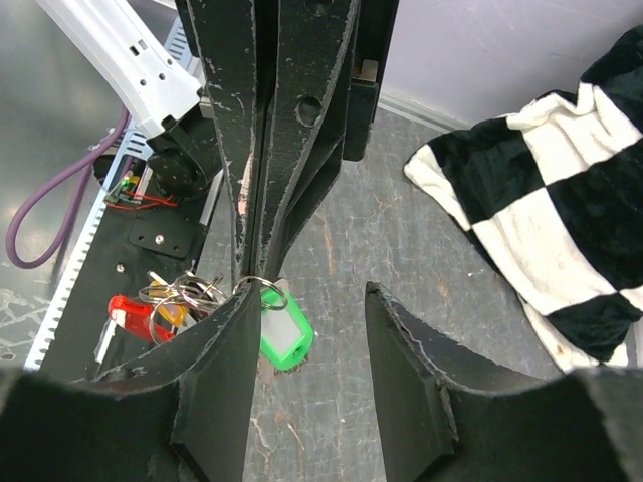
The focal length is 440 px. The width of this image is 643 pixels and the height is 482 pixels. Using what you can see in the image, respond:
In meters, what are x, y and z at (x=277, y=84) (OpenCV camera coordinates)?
(-0.014, -0.049, 0.135)

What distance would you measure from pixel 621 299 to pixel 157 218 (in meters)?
0.585

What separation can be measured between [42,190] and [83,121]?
171 mm

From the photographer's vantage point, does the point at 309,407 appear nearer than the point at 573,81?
Yes

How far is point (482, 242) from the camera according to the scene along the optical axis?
25.19 inches

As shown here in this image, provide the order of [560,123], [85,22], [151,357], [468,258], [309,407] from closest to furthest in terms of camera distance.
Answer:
1. [151,357]
2. [85,22]
3. [309,407]
4. [560,123]
5. [468,258]

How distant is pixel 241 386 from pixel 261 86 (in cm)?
9.0

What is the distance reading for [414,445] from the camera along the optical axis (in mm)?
74

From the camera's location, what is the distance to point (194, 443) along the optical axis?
66mm

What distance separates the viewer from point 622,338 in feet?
2.075

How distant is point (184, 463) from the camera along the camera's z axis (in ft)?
0.208

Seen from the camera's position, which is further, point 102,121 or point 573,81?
point 573,81

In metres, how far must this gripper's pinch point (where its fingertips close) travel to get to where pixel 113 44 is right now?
0.324

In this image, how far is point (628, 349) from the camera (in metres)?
0.703

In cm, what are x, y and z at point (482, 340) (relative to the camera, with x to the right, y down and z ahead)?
(22.6, 14.1, 61.0)

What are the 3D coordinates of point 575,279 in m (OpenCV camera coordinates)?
(0.332, 0.051, 0.567)

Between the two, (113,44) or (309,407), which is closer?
(113,44)

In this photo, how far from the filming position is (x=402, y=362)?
84mm

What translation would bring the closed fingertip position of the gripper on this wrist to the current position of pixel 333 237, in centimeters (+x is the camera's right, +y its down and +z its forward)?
(1.8, -2.2, 43.5)

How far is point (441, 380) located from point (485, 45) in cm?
69.4

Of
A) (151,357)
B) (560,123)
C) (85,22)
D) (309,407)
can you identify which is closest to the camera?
(151,357)

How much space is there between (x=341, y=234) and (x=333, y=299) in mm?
91

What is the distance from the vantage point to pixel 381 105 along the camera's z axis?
2.323 ft

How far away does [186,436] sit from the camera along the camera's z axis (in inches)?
2.45

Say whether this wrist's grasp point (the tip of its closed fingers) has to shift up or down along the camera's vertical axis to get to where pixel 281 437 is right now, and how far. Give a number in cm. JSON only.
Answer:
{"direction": "down", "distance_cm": 20.3}

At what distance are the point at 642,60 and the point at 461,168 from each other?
0.802 ft

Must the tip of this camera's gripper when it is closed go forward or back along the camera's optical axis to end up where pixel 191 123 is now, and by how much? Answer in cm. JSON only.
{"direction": "forward", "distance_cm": 25.8}
